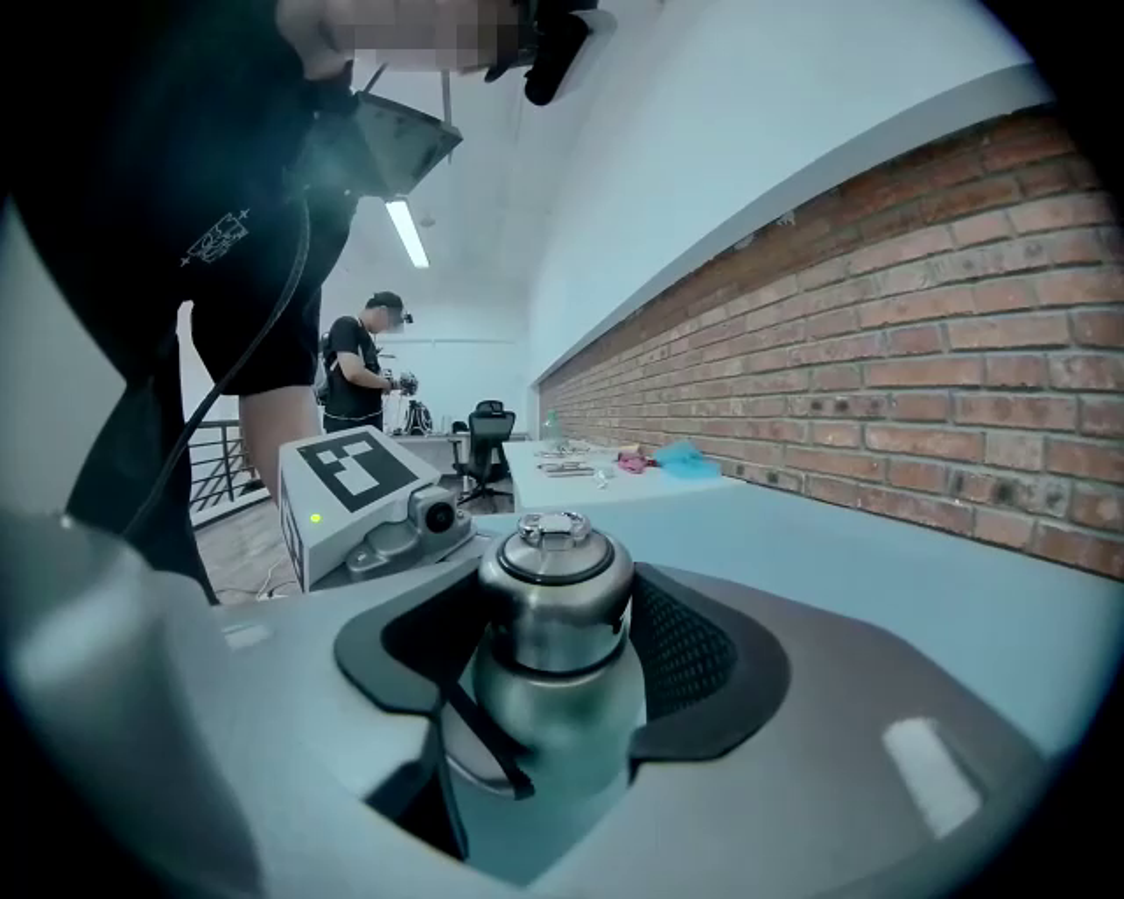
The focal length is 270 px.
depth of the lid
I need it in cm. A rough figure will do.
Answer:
About 8 centimetres.
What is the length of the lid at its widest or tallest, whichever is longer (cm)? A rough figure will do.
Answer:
About 4 centimetres.
